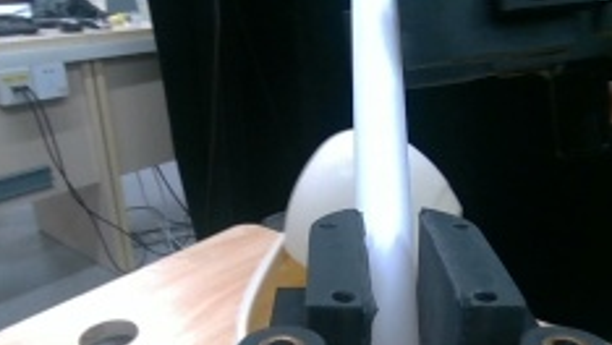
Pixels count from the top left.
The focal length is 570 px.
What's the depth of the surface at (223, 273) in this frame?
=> Roughly 59.3 centimeters from the viewpoint.
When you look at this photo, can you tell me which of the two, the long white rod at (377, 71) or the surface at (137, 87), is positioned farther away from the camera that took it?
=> I think the surface at (137, 87).
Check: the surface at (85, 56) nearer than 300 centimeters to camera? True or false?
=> true
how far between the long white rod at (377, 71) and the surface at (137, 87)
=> Around 162.6 centimeters, point to point.
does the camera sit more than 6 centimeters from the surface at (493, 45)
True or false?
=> true
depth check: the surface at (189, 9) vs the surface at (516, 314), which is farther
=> The surface at (189, 9), I'd say.
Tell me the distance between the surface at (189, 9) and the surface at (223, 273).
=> Approximately 95.8 centimeters.
